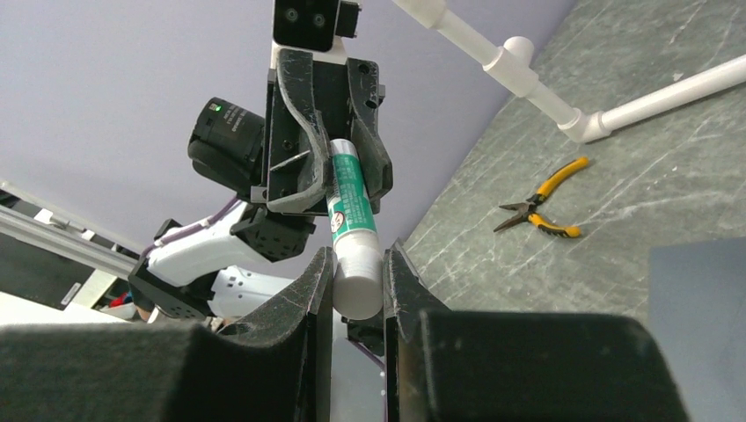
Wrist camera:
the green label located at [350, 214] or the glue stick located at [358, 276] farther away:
green label
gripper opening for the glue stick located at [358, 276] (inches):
0.7
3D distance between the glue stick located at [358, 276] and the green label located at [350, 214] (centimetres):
3.2
